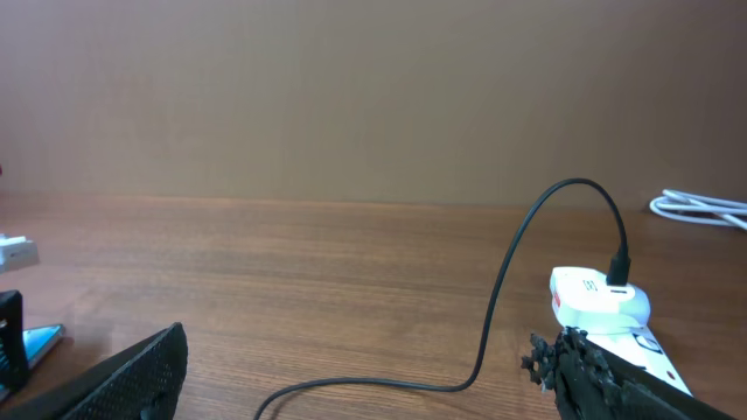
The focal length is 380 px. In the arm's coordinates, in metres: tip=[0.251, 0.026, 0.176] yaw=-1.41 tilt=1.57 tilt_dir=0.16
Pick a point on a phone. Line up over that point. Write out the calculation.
Phone: at (42, 337)
Spot straight below the gripper: below the picture
Error right in the picture ~ -0.319 m
Error up in the picture ~ 0.199 m
Picture right, in the arm's axes = (cos(yaw), sin(yaw)) = (cos(-1.41), sin(-1.41)) = (0.160, -0.987)
Picture up, in the arm's axes = (-sin(yaw), cos(yaw)) = (0.987, 0.160)
Move = error right * picture right + error up * picture up = -0.319 * (0.160, -0.987) + 0.199 * (0.987, 0.160) = (0.145, 0.347) m
New position = tip + move = (0.251, 0.026) + (0.145, 0.347) = (0.396, 0.373) m
Distance to move = sqrt(0.145**2 + 0.347**2) = 0.376 m
Lined up before the move (within 0.02 m)? 0.376 >= 0.02, so no
